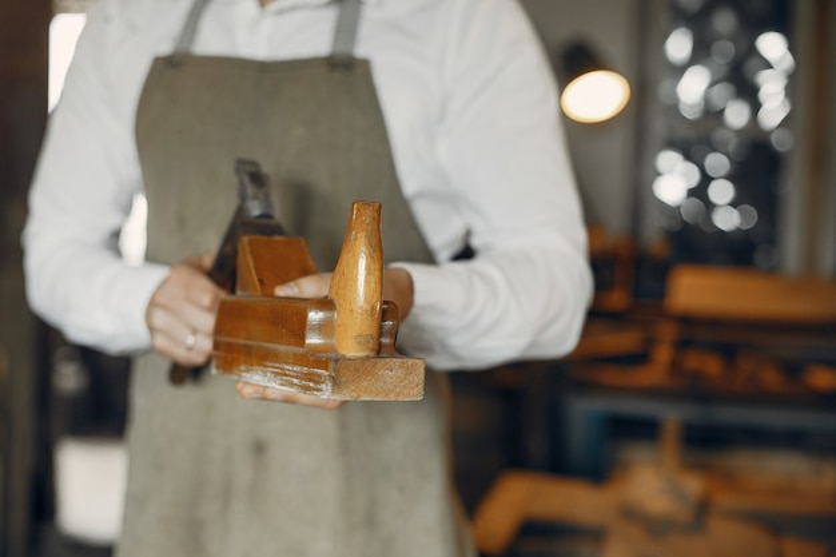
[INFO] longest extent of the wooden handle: 11 centimeters
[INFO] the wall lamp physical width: 16 centimeters
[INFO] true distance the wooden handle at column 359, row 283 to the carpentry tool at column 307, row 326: 5 centimeters
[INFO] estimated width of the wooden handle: 4 centimeters
